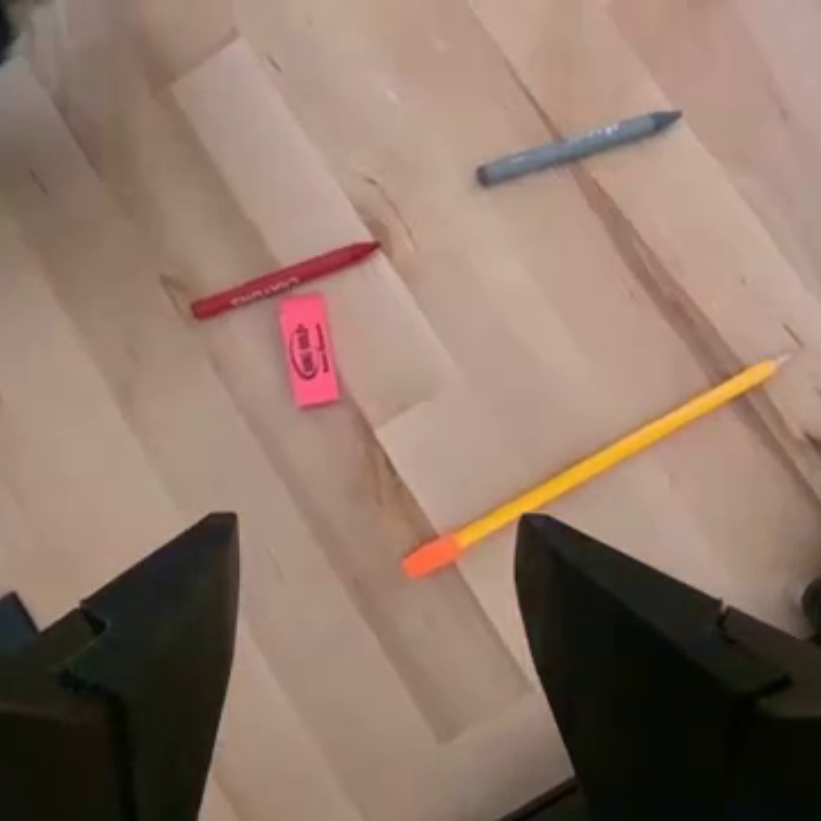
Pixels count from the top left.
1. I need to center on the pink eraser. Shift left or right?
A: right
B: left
B: left
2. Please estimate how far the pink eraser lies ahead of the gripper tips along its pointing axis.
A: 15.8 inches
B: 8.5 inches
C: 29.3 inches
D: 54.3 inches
B: 8.5 inches
